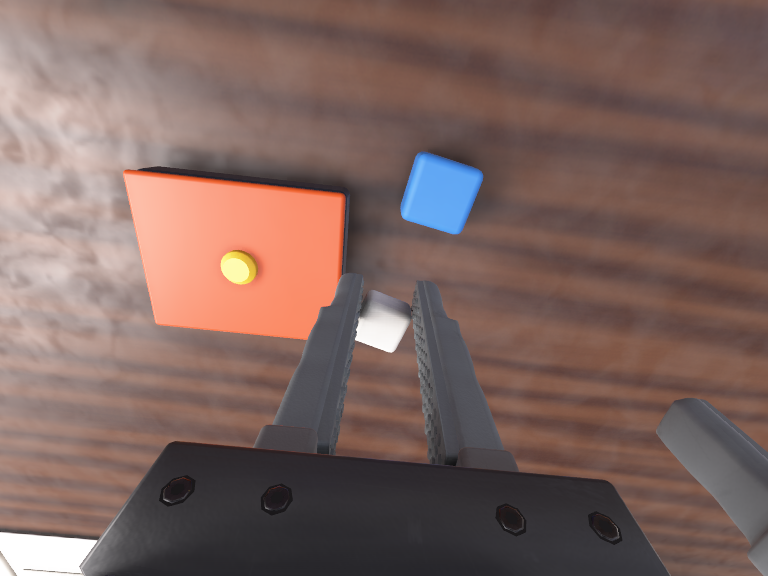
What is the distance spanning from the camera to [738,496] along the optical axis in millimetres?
87

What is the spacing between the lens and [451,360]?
4.14 inches

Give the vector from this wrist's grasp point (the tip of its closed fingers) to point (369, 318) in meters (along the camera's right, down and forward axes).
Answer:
(-0.009, 0.012, -0.012)

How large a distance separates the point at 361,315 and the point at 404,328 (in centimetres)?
2.2

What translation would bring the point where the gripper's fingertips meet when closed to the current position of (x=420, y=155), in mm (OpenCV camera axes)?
(24, -96, 65)

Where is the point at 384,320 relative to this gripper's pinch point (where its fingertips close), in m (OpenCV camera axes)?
(-0.002, 0.013, -0.012)

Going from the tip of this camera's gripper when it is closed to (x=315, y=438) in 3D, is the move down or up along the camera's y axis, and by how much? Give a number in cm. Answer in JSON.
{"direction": "down", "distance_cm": 3.1}

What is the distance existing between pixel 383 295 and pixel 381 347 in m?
0.03

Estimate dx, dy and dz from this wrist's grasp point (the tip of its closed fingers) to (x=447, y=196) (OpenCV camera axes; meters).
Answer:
(0.044, -0.069, 0.072)

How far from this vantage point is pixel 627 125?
0.25 meters

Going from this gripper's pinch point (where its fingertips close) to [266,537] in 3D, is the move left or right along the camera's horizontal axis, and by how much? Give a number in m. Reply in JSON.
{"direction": "left", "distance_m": 0.019}

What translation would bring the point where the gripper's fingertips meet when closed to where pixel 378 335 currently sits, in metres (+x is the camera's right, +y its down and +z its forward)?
(-0.005, 0.021, -0.008)

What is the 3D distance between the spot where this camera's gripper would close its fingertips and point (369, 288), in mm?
144

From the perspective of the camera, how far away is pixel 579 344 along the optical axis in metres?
0.33

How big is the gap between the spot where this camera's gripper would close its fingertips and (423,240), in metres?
0.13

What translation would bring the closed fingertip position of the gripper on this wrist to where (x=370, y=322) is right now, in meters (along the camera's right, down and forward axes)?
(-0.009, 0.014, -0.011)

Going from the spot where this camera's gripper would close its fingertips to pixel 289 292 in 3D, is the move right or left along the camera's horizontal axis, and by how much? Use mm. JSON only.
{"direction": "left", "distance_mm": 80}

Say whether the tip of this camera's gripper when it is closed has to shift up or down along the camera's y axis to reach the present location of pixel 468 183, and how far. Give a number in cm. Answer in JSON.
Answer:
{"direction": "up", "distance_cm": 7.7}

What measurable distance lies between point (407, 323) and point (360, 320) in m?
0.02

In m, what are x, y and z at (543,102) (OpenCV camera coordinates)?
(0.118, -0.137, 0.244)
